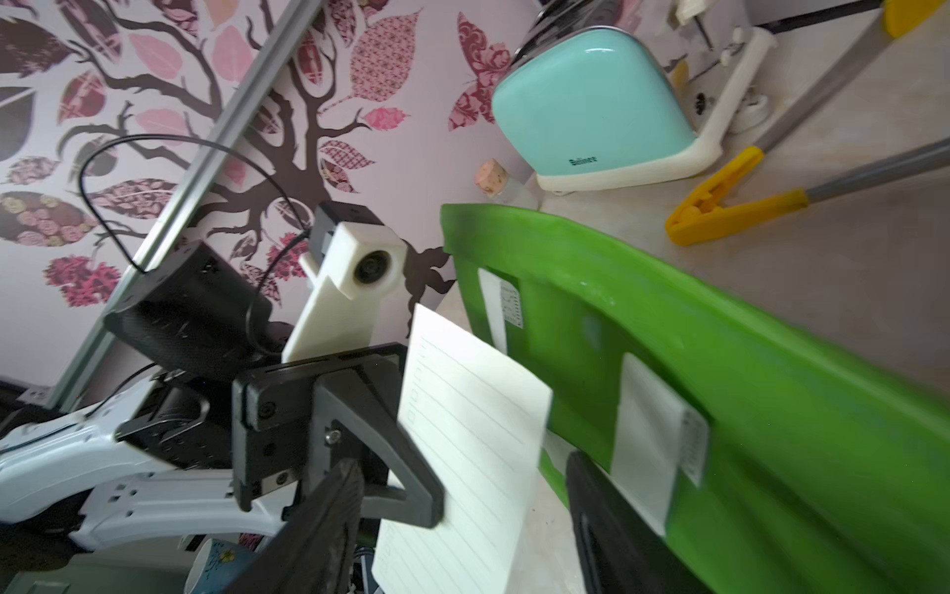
Operator: Distance, please: fingertips to the bag at pixel [772, 386].
Robot: 7.7 centimetres
